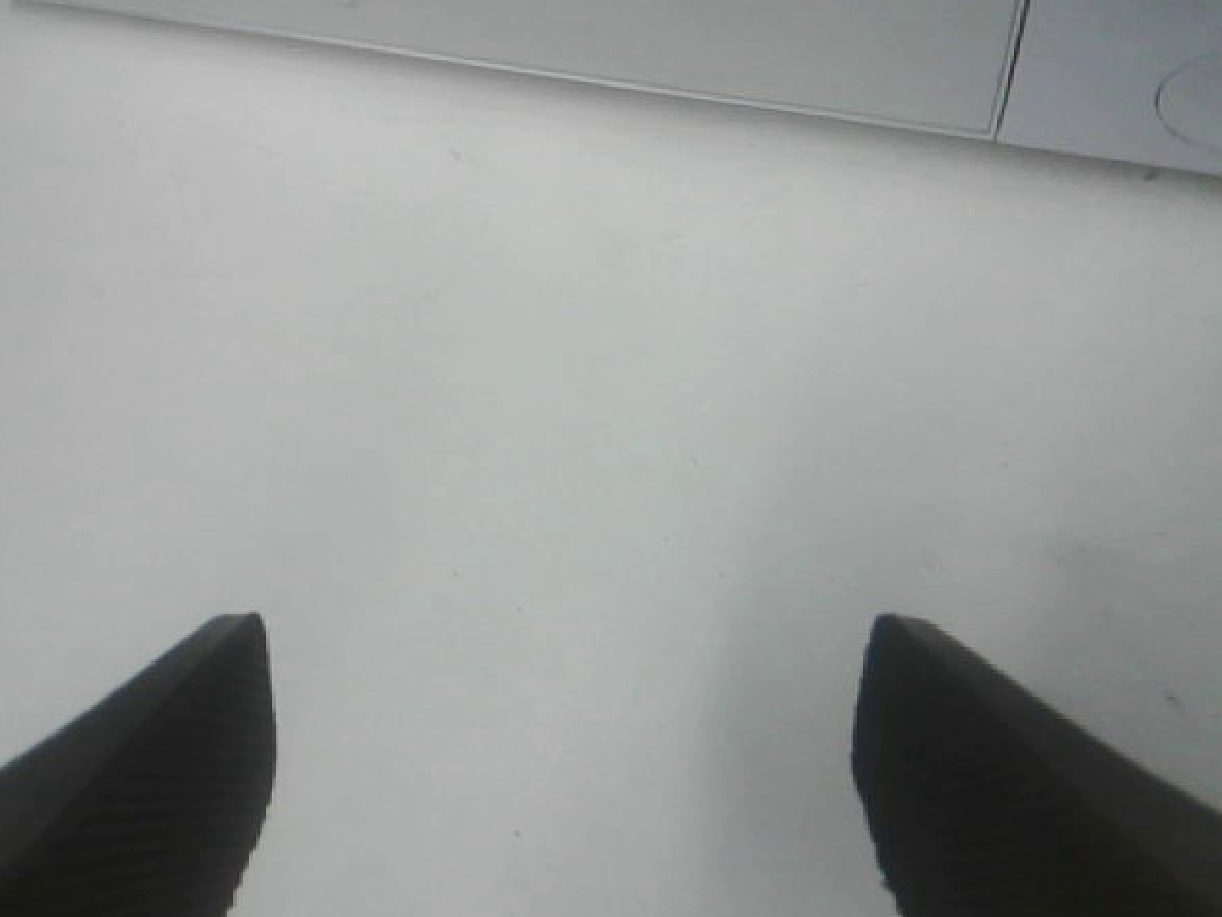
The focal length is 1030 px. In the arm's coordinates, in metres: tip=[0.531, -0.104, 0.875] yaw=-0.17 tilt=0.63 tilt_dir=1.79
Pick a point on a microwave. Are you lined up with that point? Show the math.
Microwave: at (1072, 62)
Going straight down, the gripper lands at: (697, 672)
Error right in the picture ≈ 0.083 m
Error up in the picture ≈ 0.123 m
Picture right, in the arm's axes = (cos(yaw), sin(yaw)) = (cos(-0.17), sin(-0.17)) = (0.986, -0.169)
Picture up, in the arm's axes = (-sin(yaw), cos(yaw)) = (0.169, 0.986)
Move = error right × picture right + error up × picture up = 0.083 × (0.986, -0.169) + 0.123 × (0.169, 0.986) = (0.103, 0.107) m
New position = tip + move = (0.531, -0.104) + (0.103, 0.107) = (0.634, 0.003) m
Length of the move = √(0.103² + 0.107²) = 0.149 m
Lined up (within 0.02 m)? 0.149 ≥ 0.02, so no
